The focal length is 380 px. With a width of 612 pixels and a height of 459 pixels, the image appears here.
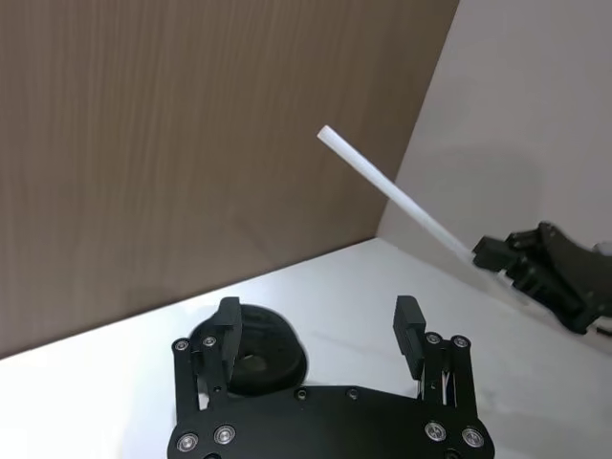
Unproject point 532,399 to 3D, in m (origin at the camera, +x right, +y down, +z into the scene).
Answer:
(0.263, 0.195, 0.432)

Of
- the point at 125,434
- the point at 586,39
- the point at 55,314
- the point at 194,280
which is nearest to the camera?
the point at 125,434

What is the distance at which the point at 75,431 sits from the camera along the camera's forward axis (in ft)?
0.940

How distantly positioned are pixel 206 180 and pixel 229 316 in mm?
264

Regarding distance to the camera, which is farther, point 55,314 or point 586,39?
point 586,39

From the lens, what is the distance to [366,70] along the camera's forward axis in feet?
1.751

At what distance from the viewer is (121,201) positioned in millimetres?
343

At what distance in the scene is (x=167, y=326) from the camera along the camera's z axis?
1.349 feet

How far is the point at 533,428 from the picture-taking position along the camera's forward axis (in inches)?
15.34

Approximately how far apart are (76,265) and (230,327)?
0.242m

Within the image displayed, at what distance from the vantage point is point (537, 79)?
0.598 m

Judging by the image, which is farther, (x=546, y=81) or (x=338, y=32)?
(x=546, y=81)

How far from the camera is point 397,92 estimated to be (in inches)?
24.20

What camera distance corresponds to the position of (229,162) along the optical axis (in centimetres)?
41.9

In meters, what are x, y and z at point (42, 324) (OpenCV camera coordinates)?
(-0.235, 0.084, 0.334)

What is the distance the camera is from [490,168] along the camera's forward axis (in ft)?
2.242

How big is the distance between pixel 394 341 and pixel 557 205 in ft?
1.287

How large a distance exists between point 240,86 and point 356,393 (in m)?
0.343

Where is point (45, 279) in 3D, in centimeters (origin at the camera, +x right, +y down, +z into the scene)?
(-22.2, 4.1, 31.9)

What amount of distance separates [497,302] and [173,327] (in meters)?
0.541

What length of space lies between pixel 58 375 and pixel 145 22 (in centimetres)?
31.1

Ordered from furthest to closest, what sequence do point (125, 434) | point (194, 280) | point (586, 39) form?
point (586, 39)
point (194, 280)
point (125, 434)
